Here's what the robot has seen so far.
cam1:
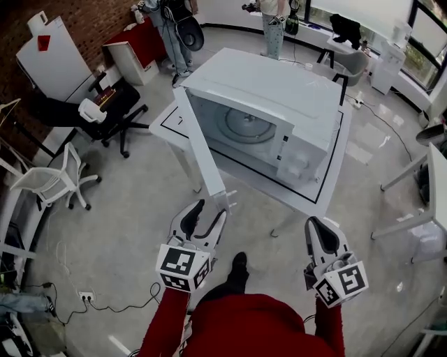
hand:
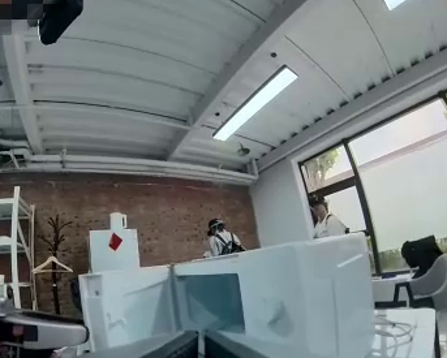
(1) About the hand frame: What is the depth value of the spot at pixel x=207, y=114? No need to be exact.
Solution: The spot at pixel x=207, y=114 sits 2.3m from the camera.
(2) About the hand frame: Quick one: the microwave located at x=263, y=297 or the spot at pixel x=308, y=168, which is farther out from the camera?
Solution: Of the spot at pixel x=308, y=168 and the microwave located at x=263, y=297, the one with the larger depth is the spot at pixel x=308, y=168.
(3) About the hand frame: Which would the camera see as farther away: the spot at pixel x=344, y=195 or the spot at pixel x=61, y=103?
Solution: Depth comparison of the spot at pixel x=344, y=195 and the spot at pixel x=61, y=103: the farther is the spot at pixel x=344, y=195.
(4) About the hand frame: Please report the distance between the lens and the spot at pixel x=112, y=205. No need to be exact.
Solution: The spot at pixel x=112, y=205 is at a depth of 2.4m.
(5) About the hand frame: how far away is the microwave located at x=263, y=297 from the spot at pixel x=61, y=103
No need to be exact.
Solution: The distance from the spot at pixel x=61, y=103 to the microwave located at x=263, y=297 is 2.5m.
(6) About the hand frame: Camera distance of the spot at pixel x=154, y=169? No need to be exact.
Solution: In camera coordinates, the spot at pixel x=154, y=169 has a depth of 2.8m.
